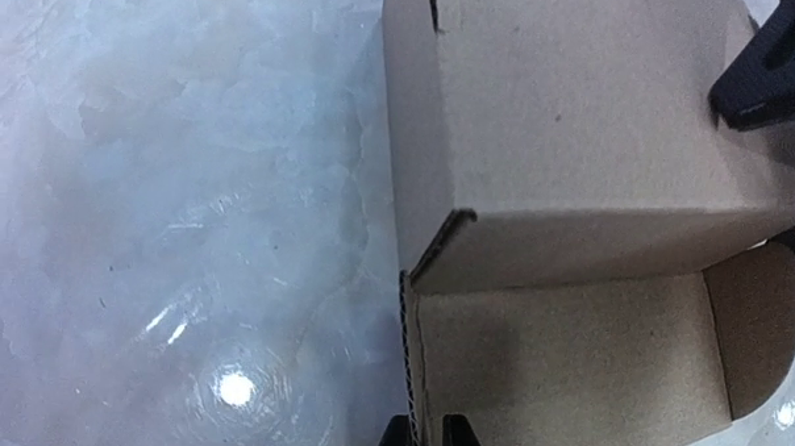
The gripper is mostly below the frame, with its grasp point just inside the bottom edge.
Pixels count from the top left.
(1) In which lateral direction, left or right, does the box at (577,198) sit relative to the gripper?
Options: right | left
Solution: right
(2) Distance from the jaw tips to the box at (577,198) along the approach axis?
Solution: 0.2 inches.
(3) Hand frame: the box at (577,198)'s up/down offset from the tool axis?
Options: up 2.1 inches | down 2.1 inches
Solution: up 2.1 inches
